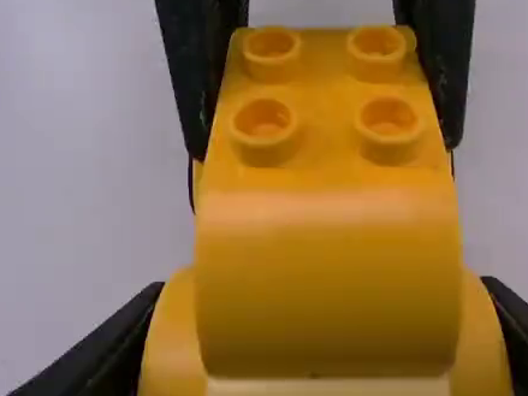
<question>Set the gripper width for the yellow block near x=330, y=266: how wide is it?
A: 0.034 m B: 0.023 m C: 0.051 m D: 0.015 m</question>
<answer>A</answer>
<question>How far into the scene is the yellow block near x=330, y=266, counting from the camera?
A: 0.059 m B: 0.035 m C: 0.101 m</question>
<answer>A</answer>
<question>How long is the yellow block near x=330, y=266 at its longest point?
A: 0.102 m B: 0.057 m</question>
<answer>B</answer>
